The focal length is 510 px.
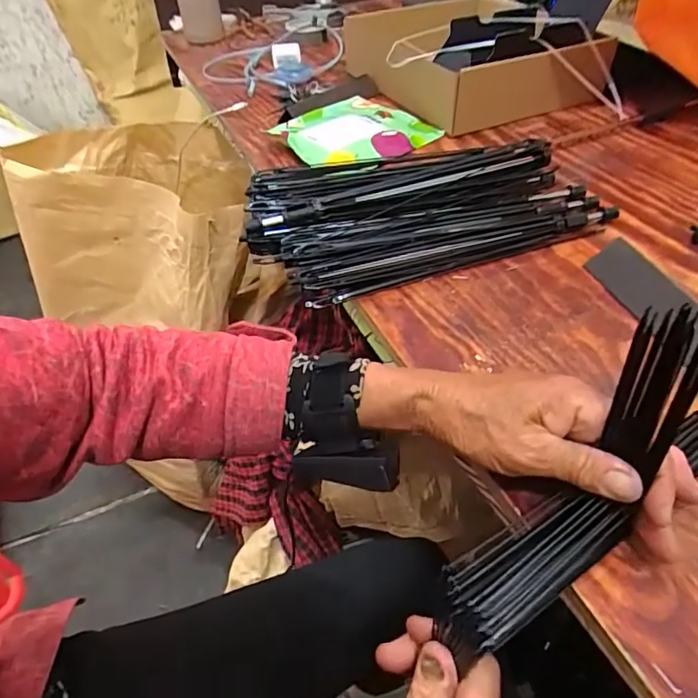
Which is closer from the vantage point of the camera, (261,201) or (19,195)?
(261,201)

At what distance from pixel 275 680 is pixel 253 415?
0.28 m

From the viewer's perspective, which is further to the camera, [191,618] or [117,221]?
[117,221]

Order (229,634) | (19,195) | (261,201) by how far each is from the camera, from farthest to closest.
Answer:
(19,195) > (261,201) > (229,634)

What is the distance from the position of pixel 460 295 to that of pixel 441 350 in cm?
7.3

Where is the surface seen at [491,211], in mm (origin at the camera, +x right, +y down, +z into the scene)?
(144, -139, 517)

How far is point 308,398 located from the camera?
31.6 cm

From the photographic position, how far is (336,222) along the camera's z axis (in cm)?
49.7

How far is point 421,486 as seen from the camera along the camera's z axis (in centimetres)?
70.6

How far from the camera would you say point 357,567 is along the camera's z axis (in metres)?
0.50

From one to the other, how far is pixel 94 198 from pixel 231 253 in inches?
8.54

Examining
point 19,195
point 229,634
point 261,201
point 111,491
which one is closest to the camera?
point 229,634

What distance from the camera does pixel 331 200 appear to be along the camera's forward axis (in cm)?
50.2

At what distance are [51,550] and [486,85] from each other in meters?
1.24

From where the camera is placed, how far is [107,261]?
808 millimetres

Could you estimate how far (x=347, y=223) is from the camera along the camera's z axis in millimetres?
496

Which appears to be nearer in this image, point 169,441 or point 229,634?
point 169,441

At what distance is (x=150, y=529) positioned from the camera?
113.8cm

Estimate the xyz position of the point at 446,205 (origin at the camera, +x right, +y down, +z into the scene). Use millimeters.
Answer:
(98, -144, 513)

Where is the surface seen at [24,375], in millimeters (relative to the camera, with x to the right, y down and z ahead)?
(-166, 13, 261)

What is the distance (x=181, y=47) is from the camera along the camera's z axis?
116.0cm

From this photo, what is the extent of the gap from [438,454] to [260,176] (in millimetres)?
412

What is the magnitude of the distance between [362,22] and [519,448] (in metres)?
0.92
